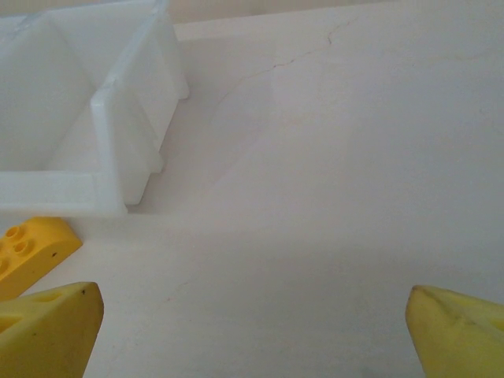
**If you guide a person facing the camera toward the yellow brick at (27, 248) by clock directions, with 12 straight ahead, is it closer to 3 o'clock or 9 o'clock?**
3 o'clock

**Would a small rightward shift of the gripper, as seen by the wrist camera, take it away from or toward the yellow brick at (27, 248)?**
Away from

